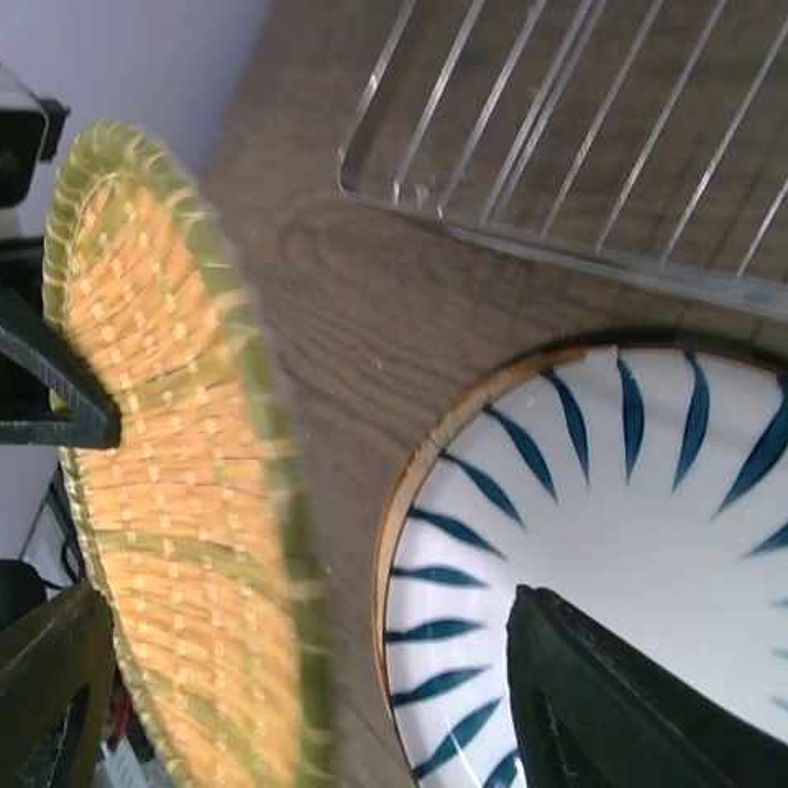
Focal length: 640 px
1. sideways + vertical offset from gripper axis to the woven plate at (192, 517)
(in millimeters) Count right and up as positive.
(-32, -33)
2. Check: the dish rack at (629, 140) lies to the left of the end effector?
No
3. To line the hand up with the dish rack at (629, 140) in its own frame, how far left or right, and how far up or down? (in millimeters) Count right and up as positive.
(156, 52)
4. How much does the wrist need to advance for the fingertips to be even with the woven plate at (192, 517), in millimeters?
72
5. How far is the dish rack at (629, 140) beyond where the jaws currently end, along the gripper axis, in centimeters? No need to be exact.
27
